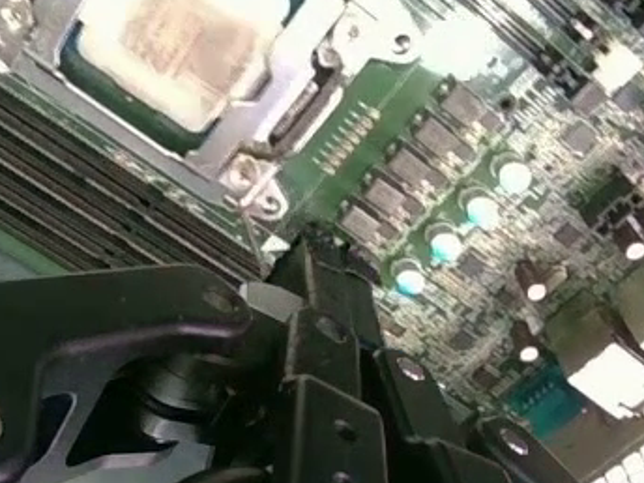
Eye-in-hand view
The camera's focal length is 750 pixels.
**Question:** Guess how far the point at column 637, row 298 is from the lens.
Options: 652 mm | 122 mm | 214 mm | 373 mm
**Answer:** 214 mm

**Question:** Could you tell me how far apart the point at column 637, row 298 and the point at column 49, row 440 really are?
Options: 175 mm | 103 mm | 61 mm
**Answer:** 175 mm

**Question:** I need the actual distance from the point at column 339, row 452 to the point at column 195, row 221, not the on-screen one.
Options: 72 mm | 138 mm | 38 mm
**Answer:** 138 mm

